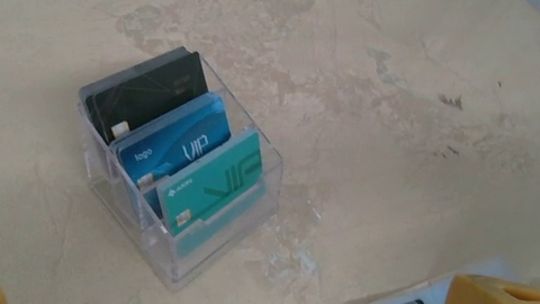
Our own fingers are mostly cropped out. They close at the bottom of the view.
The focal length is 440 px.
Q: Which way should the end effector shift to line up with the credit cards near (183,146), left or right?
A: left
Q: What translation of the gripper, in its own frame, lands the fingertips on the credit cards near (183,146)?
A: left by 1.0 inches / down by 2.4 inches / forward by 7.4 inches
